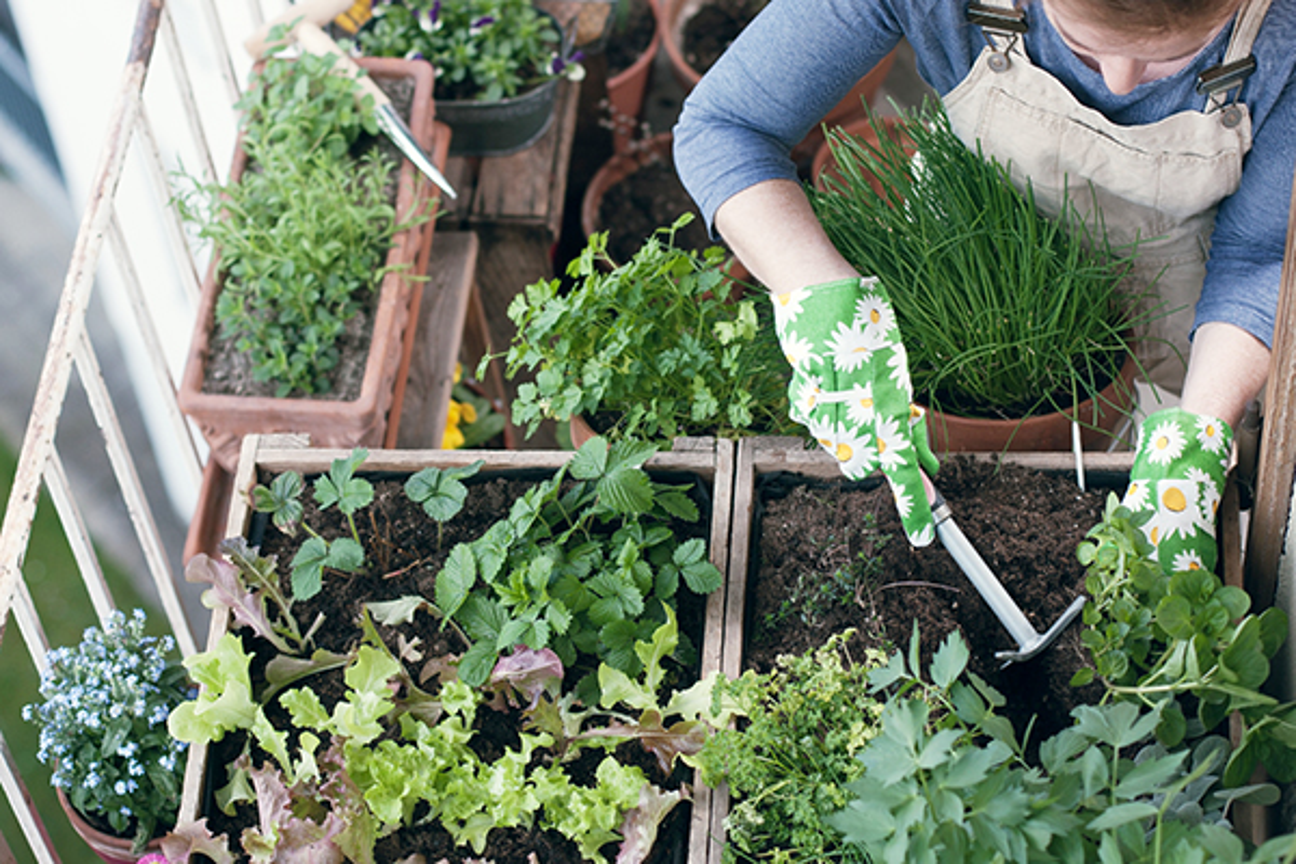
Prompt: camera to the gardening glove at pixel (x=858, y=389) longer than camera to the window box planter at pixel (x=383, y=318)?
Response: No.

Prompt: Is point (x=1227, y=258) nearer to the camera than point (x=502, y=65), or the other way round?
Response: Point (x=1227, y=258).

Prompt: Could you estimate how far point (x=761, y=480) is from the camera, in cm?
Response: 133 cm.

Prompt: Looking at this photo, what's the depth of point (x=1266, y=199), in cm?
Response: 131 cm.

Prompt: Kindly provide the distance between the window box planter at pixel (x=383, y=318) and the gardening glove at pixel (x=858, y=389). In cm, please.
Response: 56 cm.

